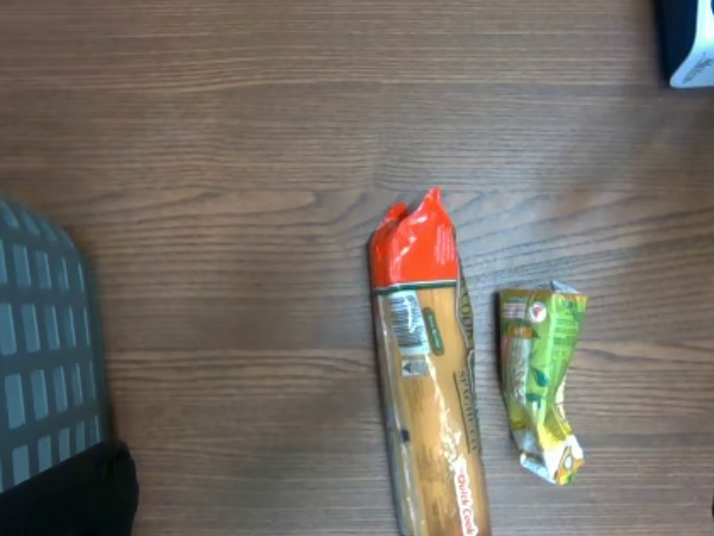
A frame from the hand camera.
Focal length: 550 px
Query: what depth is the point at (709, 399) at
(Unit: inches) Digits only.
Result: 16.2
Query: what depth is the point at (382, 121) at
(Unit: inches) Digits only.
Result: 17.4
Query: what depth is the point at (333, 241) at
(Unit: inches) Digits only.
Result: 17.1
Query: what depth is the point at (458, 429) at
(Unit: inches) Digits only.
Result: 14.6
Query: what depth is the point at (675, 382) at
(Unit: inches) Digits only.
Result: 16.3
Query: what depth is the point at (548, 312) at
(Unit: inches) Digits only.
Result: 14.3
